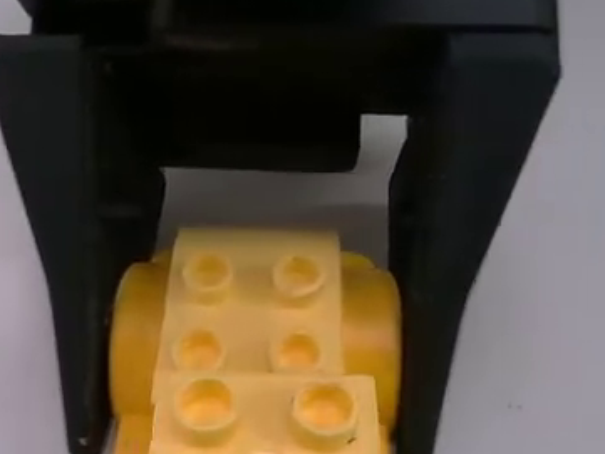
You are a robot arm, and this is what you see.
1. Estimate the distance that separates the yellow taxi assembly at x=270, y=449 and the spot at x=448, y=433. Measure in inches. Answer in JSON.
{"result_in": 2.6}
2. Depth reading at the spot at x=448, y=433 (inches)? Answer in JSON.
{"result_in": 5.6}
3. Depth estimate for the spot at x=118, y=215, please. Measure in inches. Answer in JSON.
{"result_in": 4.8}
4. What's the straight distance from the spot at x=527, y=129 over to the spot at x=501, y=4 (inches)? Answer in JSON.
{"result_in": 0.8}
